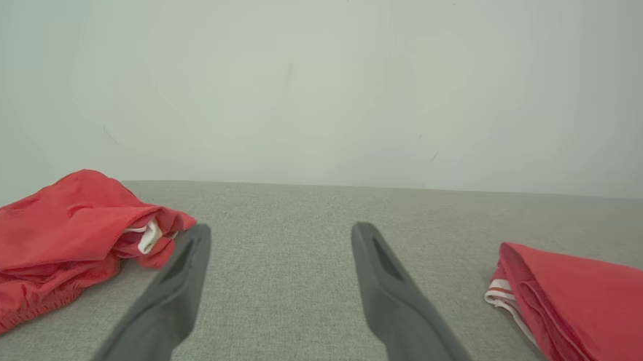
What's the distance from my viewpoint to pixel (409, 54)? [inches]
24.0 inches
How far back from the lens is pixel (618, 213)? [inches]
18.7 inches
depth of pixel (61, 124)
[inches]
23.0 inches
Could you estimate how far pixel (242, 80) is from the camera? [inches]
23.4 inches
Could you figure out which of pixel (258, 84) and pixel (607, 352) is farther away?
pixel (258, 84)
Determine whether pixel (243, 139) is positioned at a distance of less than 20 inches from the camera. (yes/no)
no
